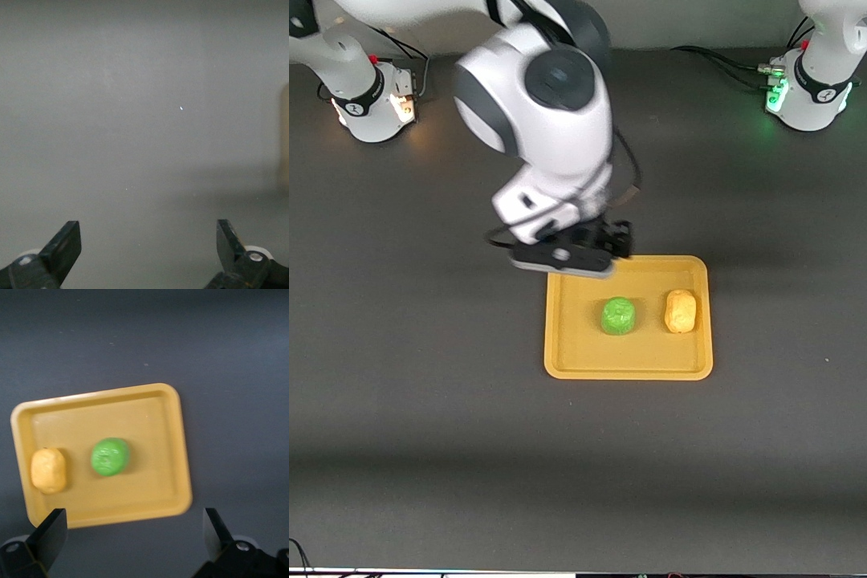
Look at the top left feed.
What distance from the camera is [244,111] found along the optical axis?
50.2cm

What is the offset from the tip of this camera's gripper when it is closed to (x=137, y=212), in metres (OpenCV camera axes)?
(-0.019, 0.099, 0.400)

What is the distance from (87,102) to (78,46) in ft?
0.399

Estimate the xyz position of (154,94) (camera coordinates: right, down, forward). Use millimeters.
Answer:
(24, -111, 520)

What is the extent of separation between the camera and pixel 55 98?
1.790 ft

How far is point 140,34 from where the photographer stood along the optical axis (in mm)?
505

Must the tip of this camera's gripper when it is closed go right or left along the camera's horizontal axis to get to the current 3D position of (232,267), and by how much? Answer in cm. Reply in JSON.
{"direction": "right", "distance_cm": 3.6}

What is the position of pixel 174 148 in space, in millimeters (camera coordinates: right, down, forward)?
(69, 10, 532)

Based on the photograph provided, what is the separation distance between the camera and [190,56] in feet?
1.639

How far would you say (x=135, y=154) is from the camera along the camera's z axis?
21.43 inches

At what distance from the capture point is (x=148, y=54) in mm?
509

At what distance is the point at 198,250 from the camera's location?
56.0cm

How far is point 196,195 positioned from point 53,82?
41.7 centimetres

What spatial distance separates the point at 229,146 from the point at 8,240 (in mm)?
593

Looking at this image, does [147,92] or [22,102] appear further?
[22,102]

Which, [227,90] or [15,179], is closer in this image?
[227,90]

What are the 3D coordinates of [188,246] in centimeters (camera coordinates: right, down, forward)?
(10.9, 25.1, 56.2)

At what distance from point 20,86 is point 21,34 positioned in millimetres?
111

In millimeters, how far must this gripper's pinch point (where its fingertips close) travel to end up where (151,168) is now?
381

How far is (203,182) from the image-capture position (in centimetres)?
53.6

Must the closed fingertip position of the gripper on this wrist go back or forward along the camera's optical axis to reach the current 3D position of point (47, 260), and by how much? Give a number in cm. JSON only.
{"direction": "back", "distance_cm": 4.8}

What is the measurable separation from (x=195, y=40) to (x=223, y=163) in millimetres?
279

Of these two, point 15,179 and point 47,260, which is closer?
point 47,260

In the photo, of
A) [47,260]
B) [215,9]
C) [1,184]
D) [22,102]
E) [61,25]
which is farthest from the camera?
[1,184]

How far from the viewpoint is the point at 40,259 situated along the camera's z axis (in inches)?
4.40

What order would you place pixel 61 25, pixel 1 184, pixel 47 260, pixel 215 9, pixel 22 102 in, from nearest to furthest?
pixel 47 260 → pixel 215 9 → pixel 61 25 → pixel 22 102 → pixel 1 184

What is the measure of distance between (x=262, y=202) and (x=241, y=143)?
15.3 cm
